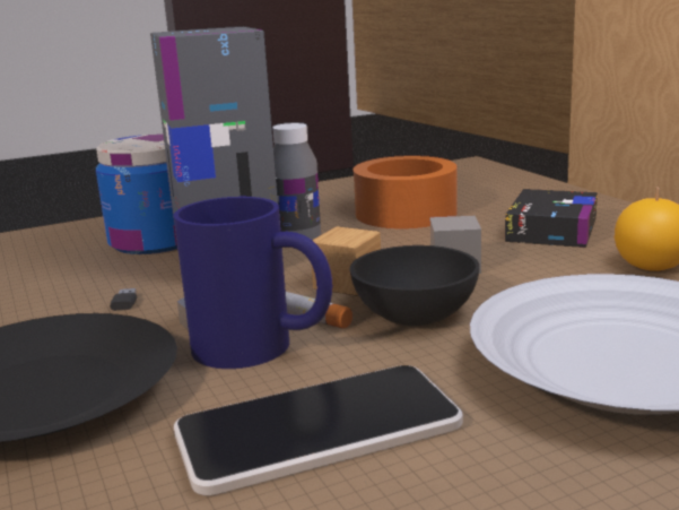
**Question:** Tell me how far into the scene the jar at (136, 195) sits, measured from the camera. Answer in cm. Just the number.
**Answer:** 69.9

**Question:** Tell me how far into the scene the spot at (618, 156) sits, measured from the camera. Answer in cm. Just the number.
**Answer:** 103.0

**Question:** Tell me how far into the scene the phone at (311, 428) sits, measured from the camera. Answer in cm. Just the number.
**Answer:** 41.3

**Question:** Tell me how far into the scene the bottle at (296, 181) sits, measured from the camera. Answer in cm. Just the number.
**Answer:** 70.4

